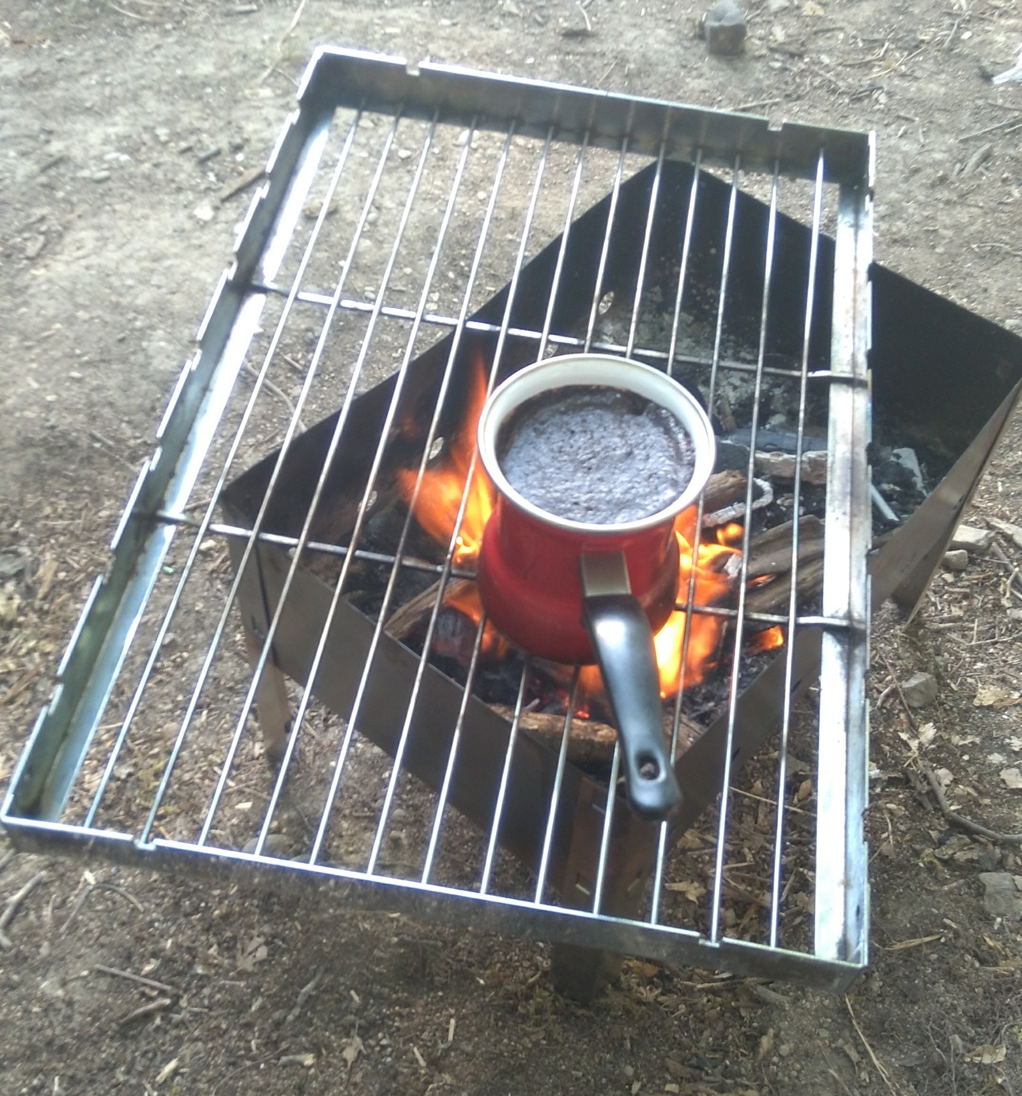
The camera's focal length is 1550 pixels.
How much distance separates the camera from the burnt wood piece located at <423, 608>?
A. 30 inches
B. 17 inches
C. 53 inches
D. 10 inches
A.
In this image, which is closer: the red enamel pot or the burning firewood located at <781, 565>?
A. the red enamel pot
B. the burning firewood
A.
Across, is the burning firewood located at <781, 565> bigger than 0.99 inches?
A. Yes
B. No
A.
